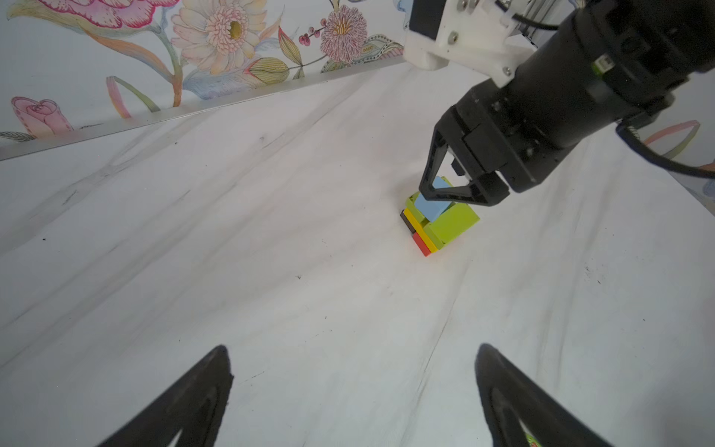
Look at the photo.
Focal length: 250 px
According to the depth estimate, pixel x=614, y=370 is 28.3cm from the camera.
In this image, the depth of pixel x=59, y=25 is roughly 28.6cm.
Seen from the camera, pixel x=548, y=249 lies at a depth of 33.9cm.
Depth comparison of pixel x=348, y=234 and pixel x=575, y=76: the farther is pixel x=348, y=234.
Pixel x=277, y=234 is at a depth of 31.2cm.
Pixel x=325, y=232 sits 31.9cm from the camera.
